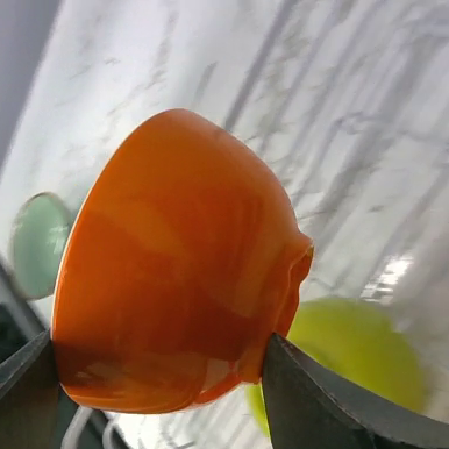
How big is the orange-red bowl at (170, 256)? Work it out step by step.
True size ≈ 9.4 cm
Edges: (138, 413), (228, 134)
Apparent size = √((228 − 138)² + (413 − 134)²) = 293 px
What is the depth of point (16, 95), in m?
0.74
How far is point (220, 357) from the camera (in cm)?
13.9
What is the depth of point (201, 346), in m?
0.14
